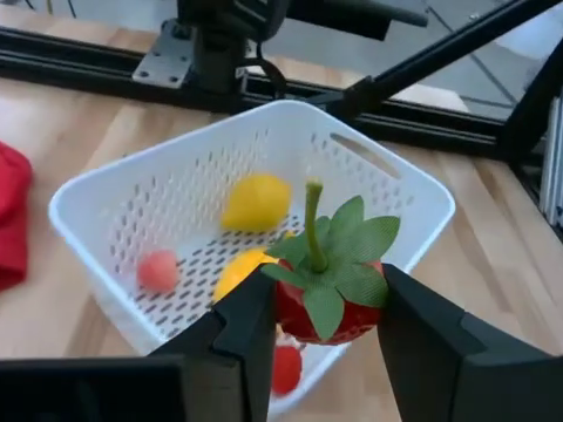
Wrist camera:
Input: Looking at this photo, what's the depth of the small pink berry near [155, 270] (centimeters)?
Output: 23.9cm.
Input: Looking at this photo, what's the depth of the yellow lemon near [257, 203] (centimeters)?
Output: 27.4cm.
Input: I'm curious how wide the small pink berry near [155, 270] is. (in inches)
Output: 0.9in.
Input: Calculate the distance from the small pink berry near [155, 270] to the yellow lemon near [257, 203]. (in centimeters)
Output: 8.3cm.
